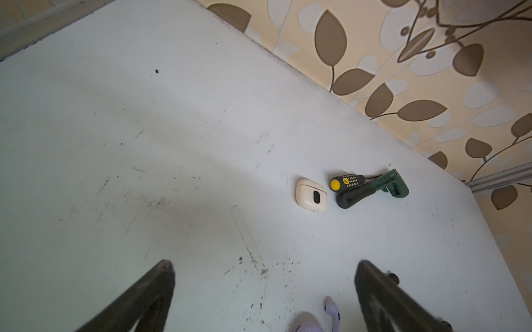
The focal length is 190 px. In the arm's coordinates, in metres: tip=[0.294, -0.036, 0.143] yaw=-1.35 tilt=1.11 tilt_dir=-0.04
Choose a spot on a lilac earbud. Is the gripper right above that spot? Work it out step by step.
Lilac earbud: pixel (331, 309)
Where the gripper would land: (204, 285)
Error right in the picture ≈ 0.159 m
Error up in the picture ≈ -0.023 m
Picture right, in the arm's axes = (cos(yaw), sin(yaw)) = (cos(-1.35), sin(-1.35)) = (0.219, -0.976)
Picture up, in the arm's axes = (-sin(yaw), cos(yaw)) = (0.976, 0.219)
Move = error right × picture right + error up × picture up = 0.159 × (0.219, -0.976) + (-0.023) × (0.976, 0.219) = (0.012, -0.160) m
Target = tip + move = (0.294, -0.036) + (0.012, -0.160) = (0.306, -0.196) m
Length of the move = √(0.012² + (-0.160)²) = 0.160 m
Lined up (within 0.02 m)? 0.160 ≥ 0.02, so no
